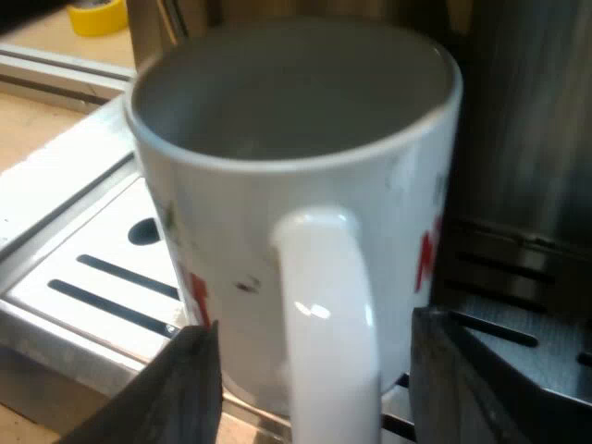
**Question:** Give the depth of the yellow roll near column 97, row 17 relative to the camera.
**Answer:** Approximately 555 mm

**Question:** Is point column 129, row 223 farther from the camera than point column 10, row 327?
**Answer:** Yes

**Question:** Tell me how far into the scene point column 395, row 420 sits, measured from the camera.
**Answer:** Approximately 173 mm

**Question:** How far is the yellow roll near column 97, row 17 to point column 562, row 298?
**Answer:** Approximately 513 mm

